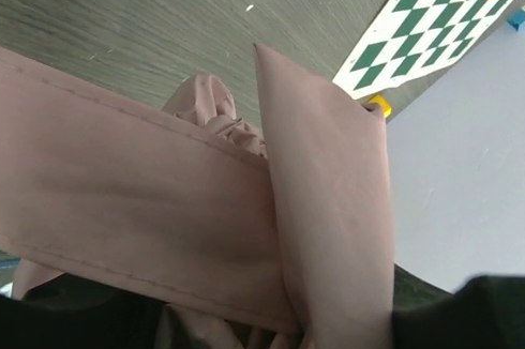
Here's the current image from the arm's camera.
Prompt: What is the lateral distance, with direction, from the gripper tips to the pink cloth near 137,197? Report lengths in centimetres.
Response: 1.9 cm left.

